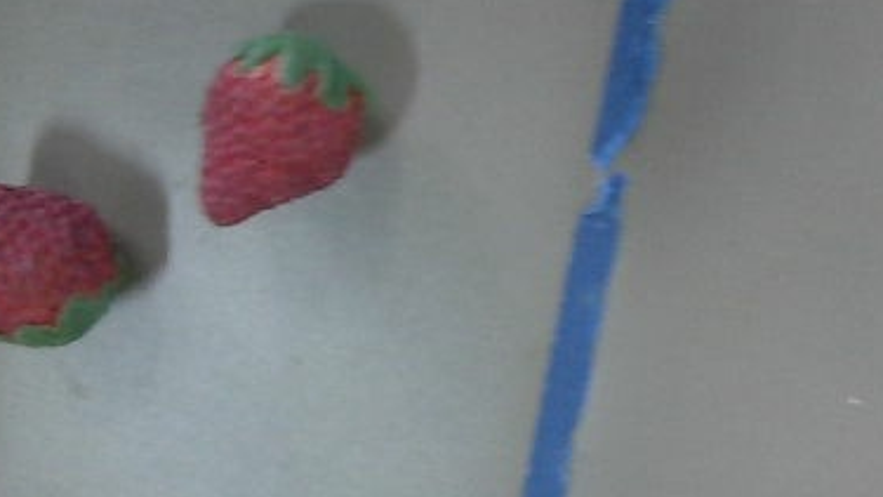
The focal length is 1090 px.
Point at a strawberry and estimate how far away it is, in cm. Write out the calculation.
Pixel: (286, 107)
Edge pixels: (207, 147), (361, 83)
Apparent size = √((361 − 207)² + (147 − 83)²) = 167 px
Real size ≈ 3.1 cm
Distance from the camera = focal length × real size / apparent size = 1090 × 3.1 / 167 = 20.2 cm
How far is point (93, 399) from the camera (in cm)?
24.8
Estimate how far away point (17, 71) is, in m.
0.233
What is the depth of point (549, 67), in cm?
22.5
